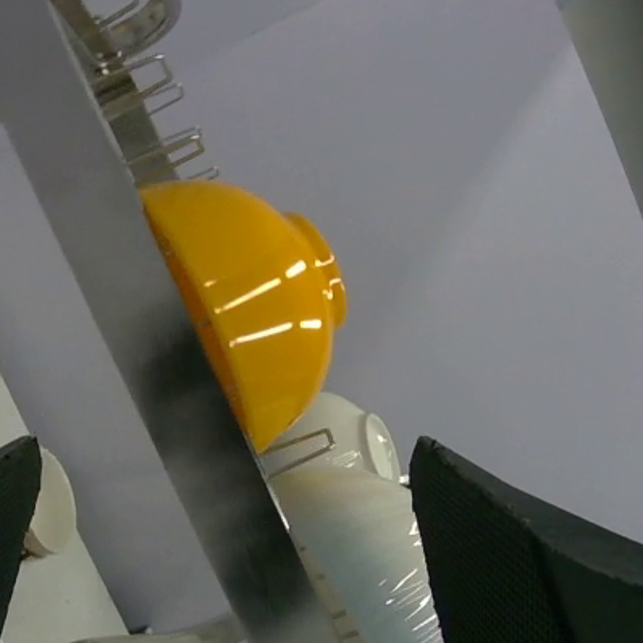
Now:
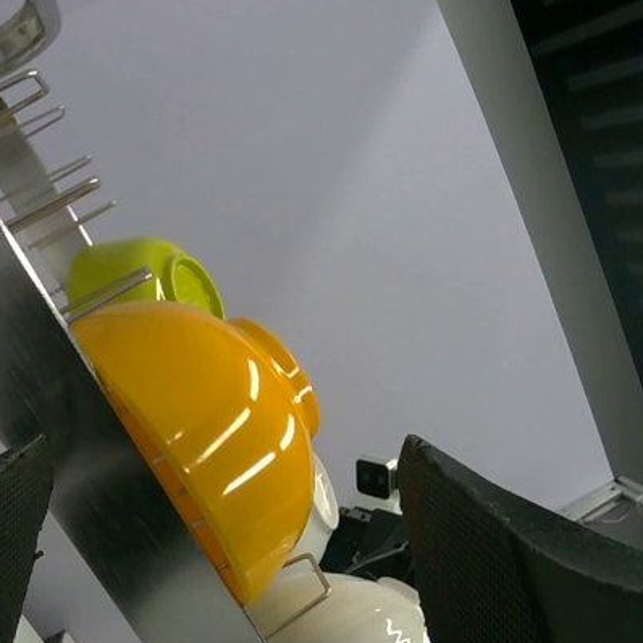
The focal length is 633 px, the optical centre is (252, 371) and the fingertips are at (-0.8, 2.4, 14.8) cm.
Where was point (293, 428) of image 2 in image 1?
[320, 320]
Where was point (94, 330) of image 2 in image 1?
[160, 190]
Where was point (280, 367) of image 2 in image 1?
[318, 260]
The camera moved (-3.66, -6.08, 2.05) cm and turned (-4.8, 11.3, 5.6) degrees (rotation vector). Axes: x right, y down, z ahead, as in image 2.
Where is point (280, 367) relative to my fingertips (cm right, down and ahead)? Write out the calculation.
Match in image 1: (318, 260)
Lens distortion: small
With the camera's turn undone = (318, 260) rotated by (4.8, -11.3, -5.6) degrees = (179, 204)
Disparity in y = 204 - 367 = -163 px
Pixels from centre = 204 - 371 = -167 px
Depth = (focal length × move down - pixels from centre × move ahead) / disparity = (633 × (-6.08) - (-167) × 2.05) / (-163) = (-3848.64 - (-342.35)) / (-163) = -3506.29 / (-163) = 21.5 cm
Right of the camera = (x - centre x) × depth / focal length = (280 - 252) × 21.5 / 633 = 1.0 cm
Down from the camera = (y - centre y) × depth / focal length = (367 - 371) × 21.5 / 633 = -0.1 cm
Offset = (right, down, depth) - fingertips = (1.0, -0.1, 21.5) - (-0.8, 2.4, 14.8) = (1.8, -2.5, 6.7) cm
If I closed now, would that point be between the fingertips? no
